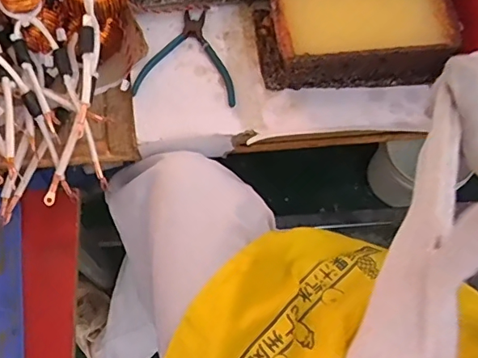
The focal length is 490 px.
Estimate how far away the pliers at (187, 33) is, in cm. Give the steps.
Edge pixels: (131, 85), (234, 85)
Physical size across the line of sight ≈ 13.3 cm
Size in the image = 234 - 131 = 103 px
Depth = focal length · physical size / size in the image = 490 · 13.3 / 103 = 63.3 cm
